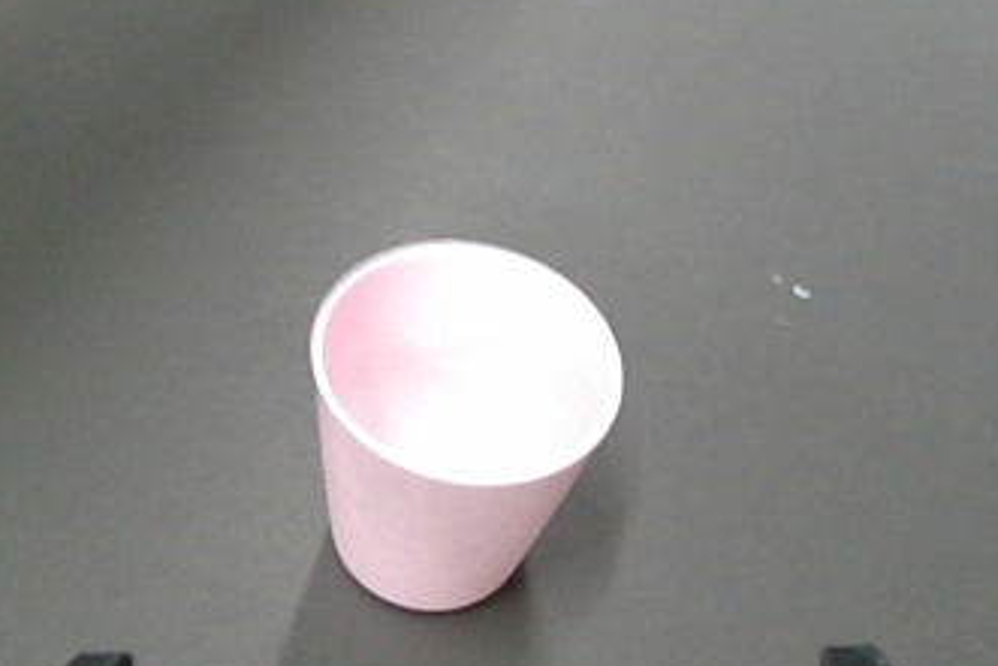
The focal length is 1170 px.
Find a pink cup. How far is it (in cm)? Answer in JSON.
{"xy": [465, 366], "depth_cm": 32.5}
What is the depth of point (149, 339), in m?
0.371
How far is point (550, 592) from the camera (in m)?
0.338
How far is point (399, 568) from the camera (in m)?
0.304
